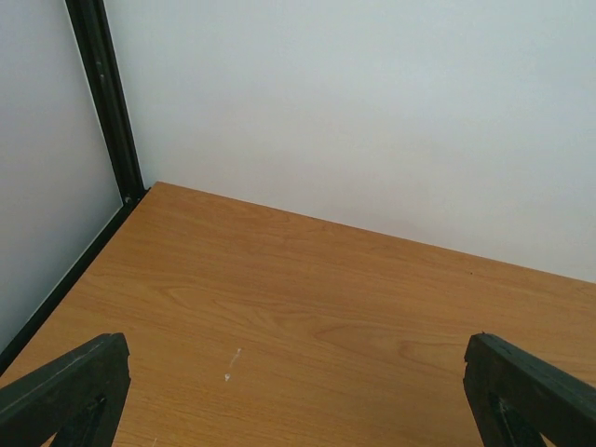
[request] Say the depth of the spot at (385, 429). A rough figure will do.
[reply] ~38 centimetres
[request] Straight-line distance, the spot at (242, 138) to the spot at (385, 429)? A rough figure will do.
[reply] ~41 centimetres
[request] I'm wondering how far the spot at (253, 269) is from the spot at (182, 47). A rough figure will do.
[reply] ~30 centimetres
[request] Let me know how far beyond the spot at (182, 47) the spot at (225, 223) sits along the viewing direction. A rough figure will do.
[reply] ~11 centimetres
